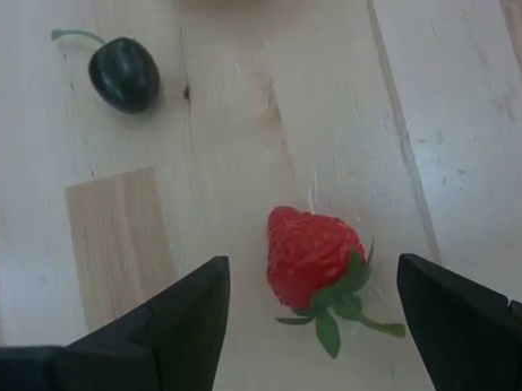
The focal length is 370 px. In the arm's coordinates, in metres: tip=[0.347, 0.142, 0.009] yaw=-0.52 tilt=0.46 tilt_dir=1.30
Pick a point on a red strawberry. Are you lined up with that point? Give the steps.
Red strawberry: at (307, 262)
Spot straight below the gripper: (315, 268)
Gap right in the image ≈ -0.001 m
Gap up in the image ≈ 0.003 m
Image right, in the arm's axes = (cos(yaw), sin(yaw)) = (cos(-0.52), sin(-0.52)) = (0.868, -0.497)
Image up, in the arm's axes = (-sin(yaw), cos(yaw)) = (0.497, 0.868)
Move = gap right * image right + gap up * image up = -0.001 * (0.868, -0.497) + 0.003 * (0.497, 0.868) = (0.001, 0.003) m
Target = tip + move = (0.347, 0.142) + (0.001, 0.003) = (0.348, 0.145) m
Length of the move = sqrt(0.001^2 + 0.003^2) = 0.003 m
Lined up (within 0.02 m)? 0.003 < 0.02, so yes
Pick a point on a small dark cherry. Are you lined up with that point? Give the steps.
Small dark cherry: at (126, 75)
Spot straight below the gripper: (315, 268)
Gap right in the image ≈ -0.064 m
Gap up in the image ≈ 0.066 m
Image right, in the arm's axes = (cos(yaw), sin(yaw)) = (cos(-0.52), sin(-0.52)) = (0.868, -0.497)
Image up, in the arm's axes = (-sin(yaw), cos(yaw)) = (0.497, 0.868)
Move = gap right * image right + gap up * image up = -0.064 * (0.868, -0.497) + 0.066 * (0.497, 0.868) = (-0.023, 0.089) m
Target = tip + move = (0.347, 0.142) + (-0.023, 0.089) = (0.324, 0.231) m
Length of the move = sqrt((-0.023)^2 + 0.089^2) = 0.092 m
Lined up (within 0.02 m)? 0.092 >= 0.02, so no
